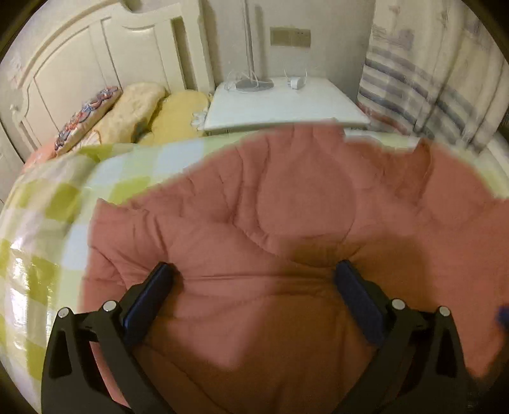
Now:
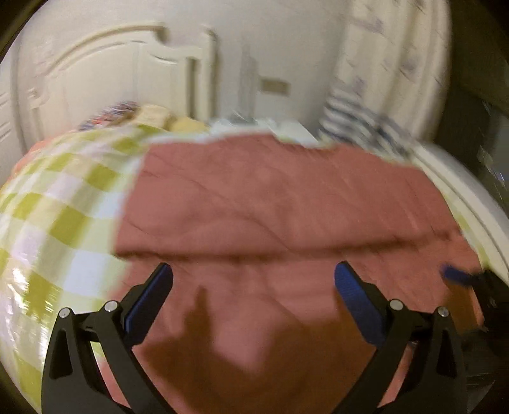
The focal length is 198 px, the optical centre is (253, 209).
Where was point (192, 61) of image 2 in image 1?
[176, 22]
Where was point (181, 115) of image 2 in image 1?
[175, 87]
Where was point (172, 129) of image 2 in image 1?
[164, 107]
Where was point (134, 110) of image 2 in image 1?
[116, 98]
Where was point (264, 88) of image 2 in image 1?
[278, 40]
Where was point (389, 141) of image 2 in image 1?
[456, 122]
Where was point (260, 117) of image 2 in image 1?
[276, 77]
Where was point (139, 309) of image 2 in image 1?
on the gripper
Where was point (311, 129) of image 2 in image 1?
[343, 88]
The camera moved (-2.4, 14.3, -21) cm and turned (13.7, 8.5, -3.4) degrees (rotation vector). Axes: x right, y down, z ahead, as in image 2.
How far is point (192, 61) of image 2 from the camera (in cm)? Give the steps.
In image 1: (176, 22)
Lens distortion: too large to triangulate
Estimated depth ≈ 79.0 cm
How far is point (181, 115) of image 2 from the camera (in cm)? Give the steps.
In image 1: (175, 87)
Lens distortion: too large to triangulate
Estimated depth ≈ 98.9 cm
